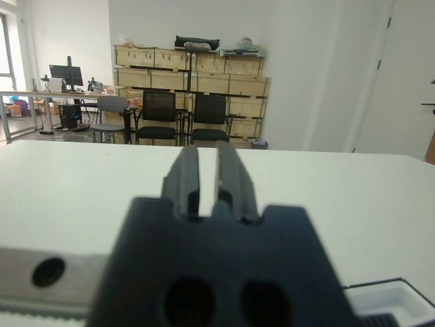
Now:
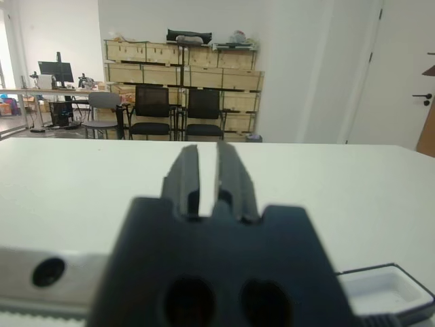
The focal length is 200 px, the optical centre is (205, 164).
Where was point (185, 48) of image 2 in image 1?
[193, 54]
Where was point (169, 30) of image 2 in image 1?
[177, 37]
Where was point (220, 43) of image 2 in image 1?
[227, 49]
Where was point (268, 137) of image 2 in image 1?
[274, 143]
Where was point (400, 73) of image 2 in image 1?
[409, 82]
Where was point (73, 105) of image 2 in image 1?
[81, 108]
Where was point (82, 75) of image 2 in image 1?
[92, 79]
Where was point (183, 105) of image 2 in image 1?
[190, 110]
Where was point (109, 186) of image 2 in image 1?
[114, 190]
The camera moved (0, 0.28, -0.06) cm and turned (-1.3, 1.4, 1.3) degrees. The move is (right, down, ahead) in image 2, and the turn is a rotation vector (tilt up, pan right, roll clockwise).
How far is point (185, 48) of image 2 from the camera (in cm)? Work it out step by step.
In image 1: (193, 54)
Lens distortion: small
Corrected for the turn = (193, 54) rotated by (1.3, -1.4, -1.3) degrees = (185, 48)
Disparity in x = 185 - 185 = 0 px, too small to triangulate
Depth by eye ≈ 240.4 cm
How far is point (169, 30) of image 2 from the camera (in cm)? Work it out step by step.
In image 1: (177, 37)
Lens distortion: small
Corrected for the turn = (177, 37) rotated by (1.3, -1.4, -1.3) degrees = (169, 31)
Disparity in y = 31 - 30 = 1 px, too small to triangulate
Depth by eye ≈ 240.9 cm
